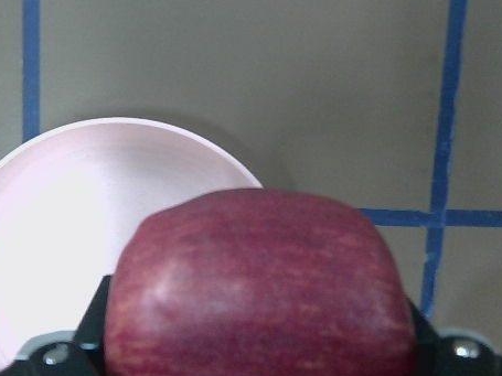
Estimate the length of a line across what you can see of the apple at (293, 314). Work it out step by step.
Real size ≈ 6.6 cm
Endpoints: (107, 314), (409, 314)
Apparent size = 409 - 107 = 302 px
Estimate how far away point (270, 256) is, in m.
0.108
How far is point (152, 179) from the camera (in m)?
0.294
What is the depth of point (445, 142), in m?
0.296
